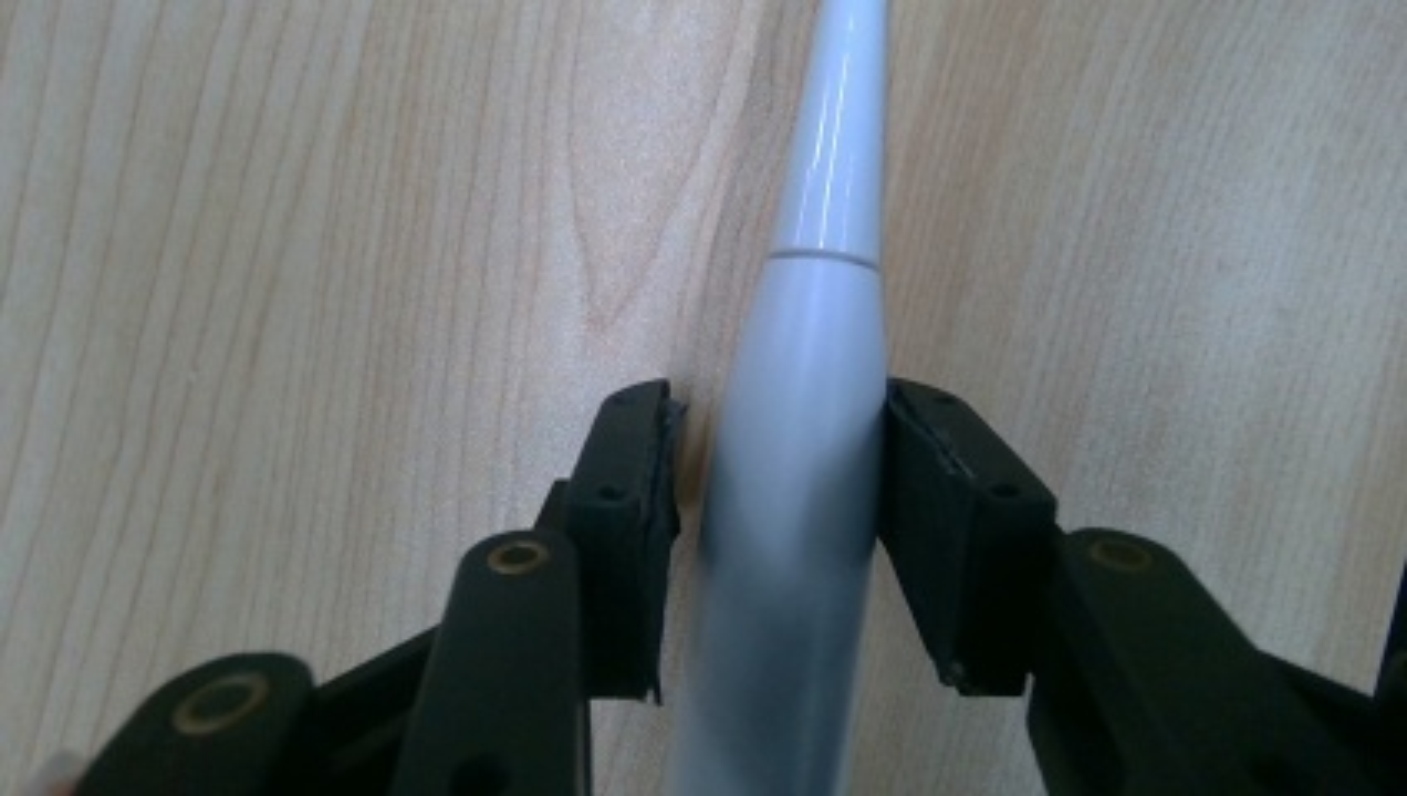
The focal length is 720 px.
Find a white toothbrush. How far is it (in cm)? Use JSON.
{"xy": [798, 499], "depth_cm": 8.9}
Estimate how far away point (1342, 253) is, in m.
0.109
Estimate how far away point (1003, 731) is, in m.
0.112
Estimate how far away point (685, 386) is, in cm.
11.5
